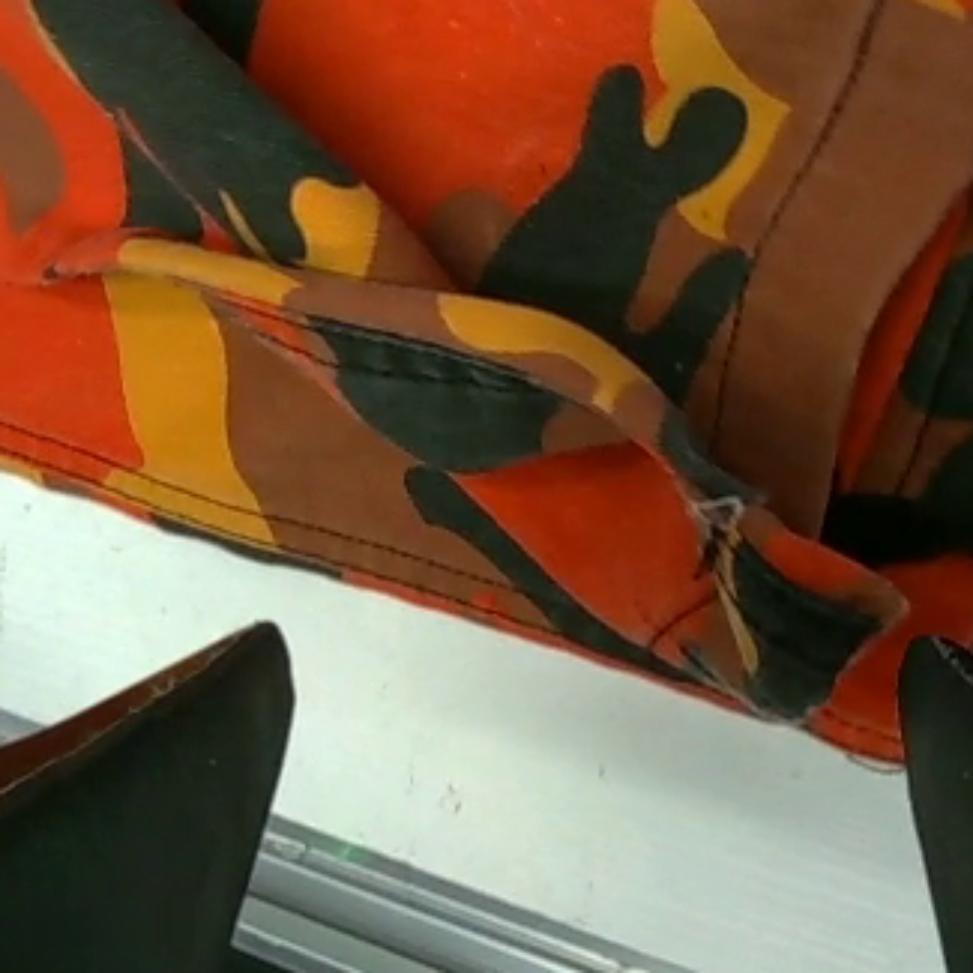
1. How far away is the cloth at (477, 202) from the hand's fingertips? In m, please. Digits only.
0.088
